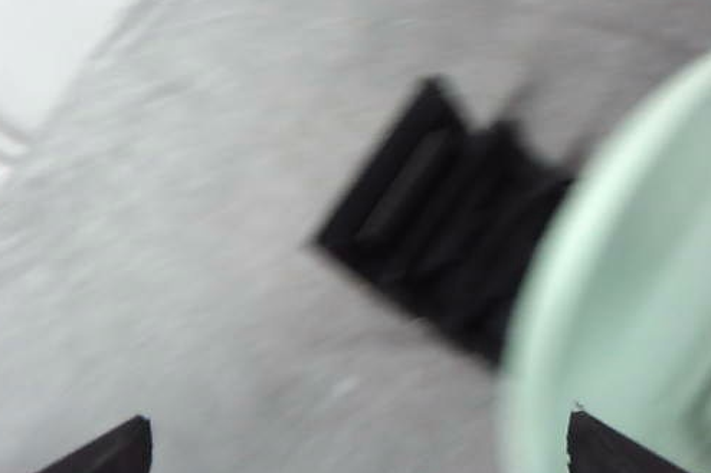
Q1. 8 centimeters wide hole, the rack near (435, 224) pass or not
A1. no

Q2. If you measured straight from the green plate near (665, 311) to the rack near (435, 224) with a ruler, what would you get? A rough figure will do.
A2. approximately 6 inches

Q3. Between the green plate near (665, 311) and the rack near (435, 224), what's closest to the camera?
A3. the green plate

